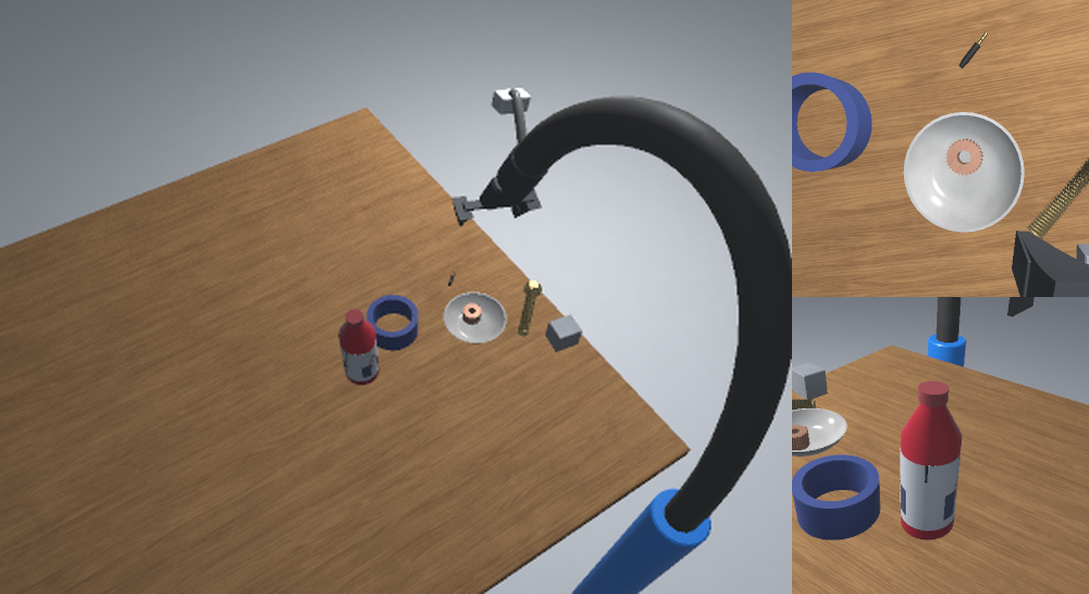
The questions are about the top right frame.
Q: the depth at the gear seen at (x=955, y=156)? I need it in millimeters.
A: About 439 millimeters from the camera.
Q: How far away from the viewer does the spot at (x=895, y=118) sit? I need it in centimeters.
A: Around 47.5 centimeters.
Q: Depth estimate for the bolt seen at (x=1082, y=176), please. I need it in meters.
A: The camera is 0.429 meters from the bolt seen at (x=1082, y=176).
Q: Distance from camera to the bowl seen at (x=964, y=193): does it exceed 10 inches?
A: yes
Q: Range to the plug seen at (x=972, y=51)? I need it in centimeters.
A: Around 45.5 centimeters.
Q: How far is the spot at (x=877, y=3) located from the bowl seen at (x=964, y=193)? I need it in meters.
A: Around 0.221 meters, point to point.
